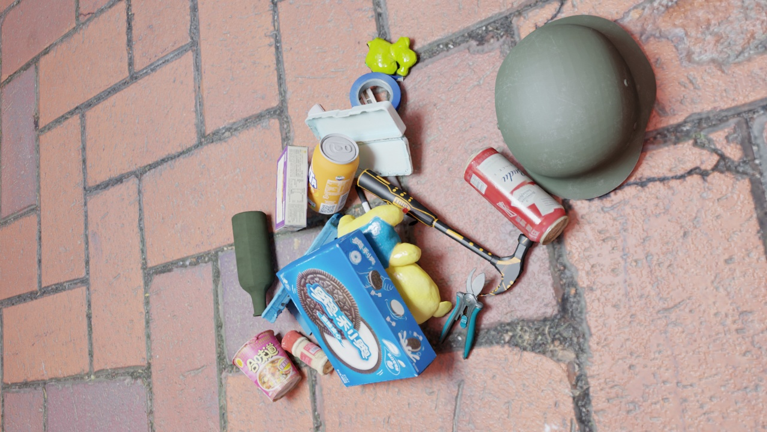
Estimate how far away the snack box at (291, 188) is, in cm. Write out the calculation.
Edges: (294, 145), (290, 231)
Real size: about 15.9 cm
Size in pixels = sqrt((294 - 290)^2 + (231 - 145)^2) = 86 px
Focal length: about 550 px
Depth = focal length * real size / size in pixels = 550 * 15.9 / 86 = 101.7 cm
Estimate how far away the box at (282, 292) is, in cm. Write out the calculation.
Edges: (339, 212), (307, 334)
Real size: about 23.3 cm
Size in pixels = sqrt((339 - 307)^2 + (334 - 212)^2) = 126 px
Depth = focal length * real size / size in pixels = 550 * 23.3 / 126 = 101.7 cm
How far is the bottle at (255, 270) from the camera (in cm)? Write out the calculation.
Edges: (247, 211), (261, 315)
Real size: about 21.1 cm
Size in pixels = sqrt((261 - 247)^2 + (315 - 211)^2) = 105 px
Depth = focal length * real size / size in pixels = 550 * 21.1 / 105 = 110.5 cm
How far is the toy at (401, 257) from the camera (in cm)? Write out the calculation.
Edges: (347, 214), (442, 317)
Real size: about 22.8 cm
Size in pixels = sqrt((442 - 347)^2 + (317 - 214)^2) = 140 px
Depth = focal length * real size / size in pixels = 550 * 22.8 / 140 = 89.6 cm
